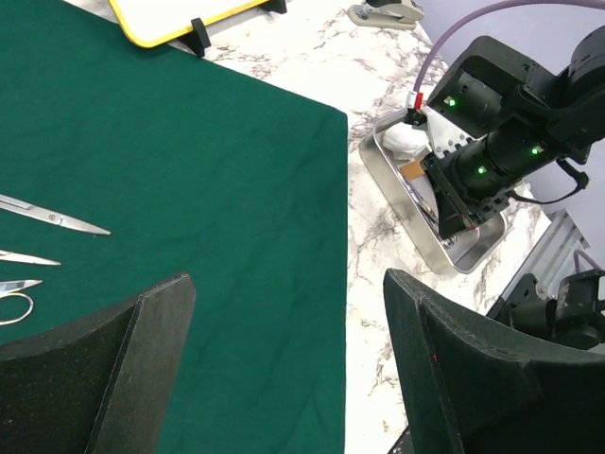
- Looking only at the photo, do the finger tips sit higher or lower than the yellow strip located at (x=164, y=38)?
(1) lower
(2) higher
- 1
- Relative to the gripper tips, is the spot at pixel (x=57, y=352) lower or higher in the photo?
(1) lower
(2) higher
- 1
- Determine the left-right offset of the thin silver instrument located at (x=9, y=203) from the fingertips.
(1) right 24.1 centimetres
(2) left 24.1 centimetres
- 2
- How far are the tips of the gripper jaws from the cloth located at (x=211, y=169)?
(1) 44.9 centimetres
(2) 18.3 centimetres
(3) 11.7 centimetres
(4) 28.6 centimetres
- 4
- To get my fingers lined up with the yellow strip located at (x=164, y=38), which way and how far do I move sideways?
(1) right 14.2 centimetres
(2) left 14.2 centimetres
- 2
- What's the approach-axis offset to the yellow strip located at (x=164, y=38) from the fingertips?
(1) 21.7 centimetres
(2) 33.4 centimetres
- 2
